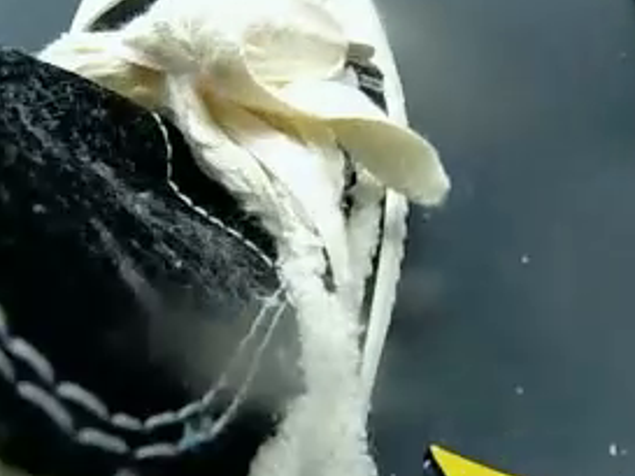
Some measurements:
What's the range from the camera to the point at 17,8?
about 15.6 centimetres
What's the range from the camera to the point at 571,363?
about 14.8 centimetres
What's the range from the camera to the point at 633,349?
about 14.9 centimetres
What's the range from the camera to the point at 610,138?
about 15.7 centimetres
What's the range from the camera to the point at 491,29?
about 15.9 centimetres
